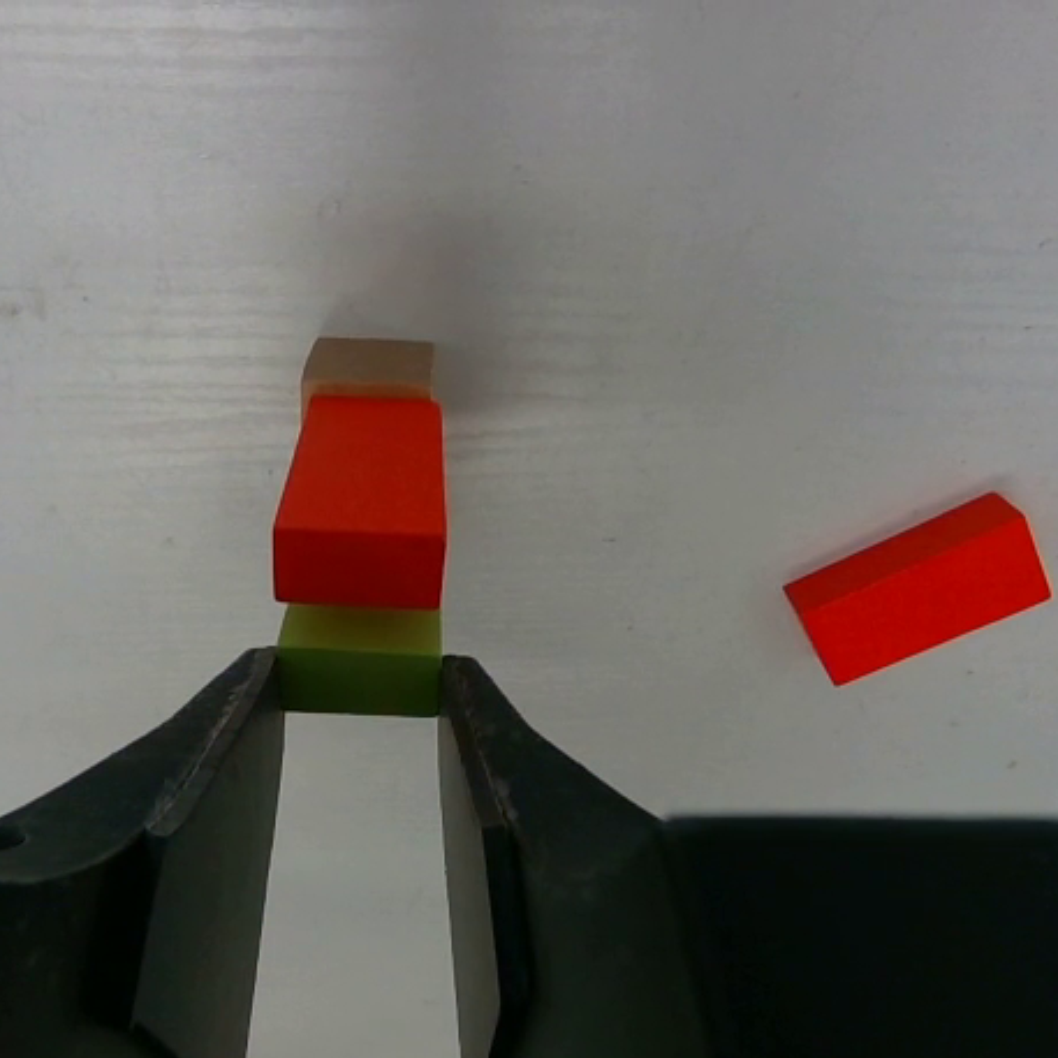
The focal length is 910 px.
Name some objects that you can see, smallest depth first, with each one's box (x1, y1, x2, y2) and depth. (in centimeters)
1. red block: [273, 396, 447, 609]; 12.8 cm
2. brown wooden block: [301, 336, 435, 412]; 17.2 cm
3. red block: [785, 493, 1051, 685]; 19.6 cm

